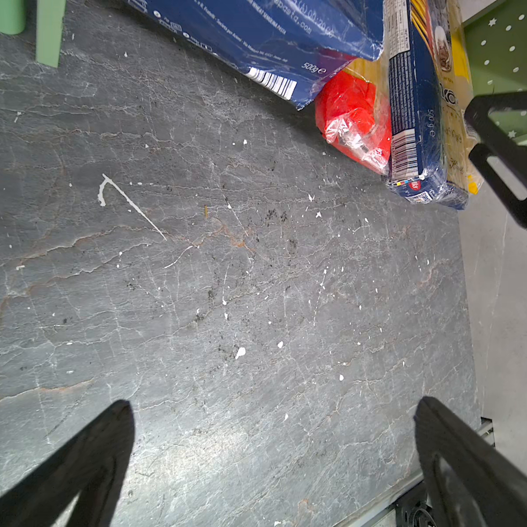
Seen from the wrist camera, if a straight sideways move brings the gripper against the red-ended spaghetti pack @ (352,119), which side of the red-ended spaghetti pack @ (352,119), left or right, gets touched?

Left

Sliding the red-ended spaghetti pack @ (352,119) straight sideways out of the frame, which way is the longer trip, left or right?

Left

